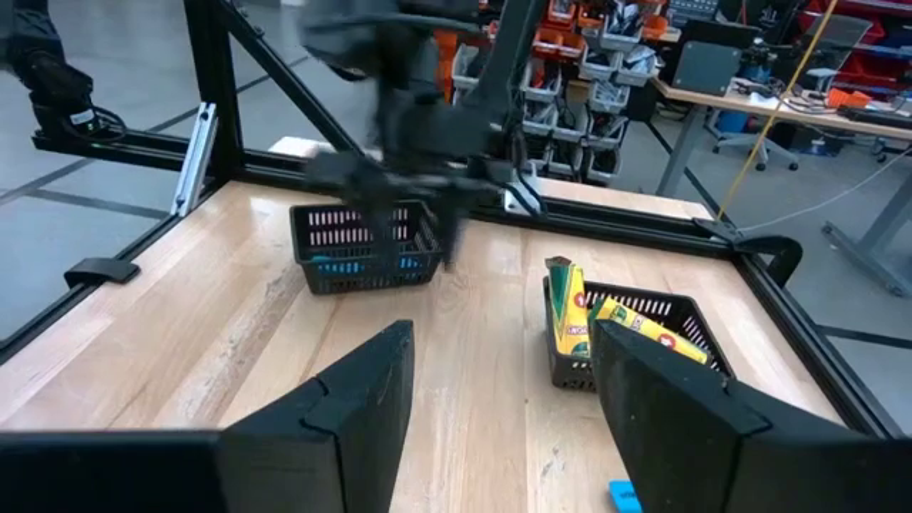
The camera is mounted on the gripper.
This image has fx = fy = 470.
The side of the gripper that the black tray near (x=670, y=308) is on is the right.
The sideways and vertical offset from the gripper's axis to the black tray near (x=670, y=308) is 20.5 centimetres right and 15.7 centimetres down.
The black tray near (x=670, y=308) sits 47.3 centimetres from the camera.
